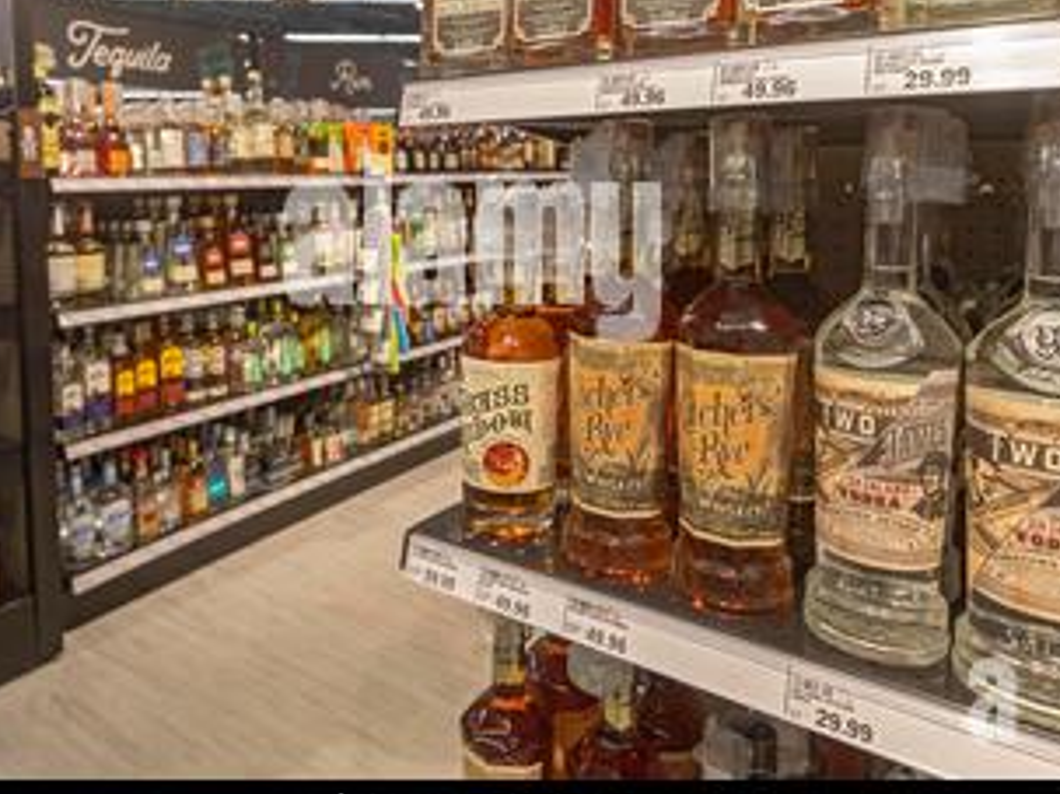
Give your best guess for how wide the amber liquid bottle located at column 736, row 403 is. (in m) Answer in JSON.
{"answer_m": 0.068}
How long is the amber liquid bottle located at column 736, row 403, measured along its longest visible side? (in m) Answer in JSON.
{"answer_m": 0.288}
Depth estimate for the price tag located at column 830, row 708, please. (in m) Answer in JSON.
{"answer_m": 0.552}
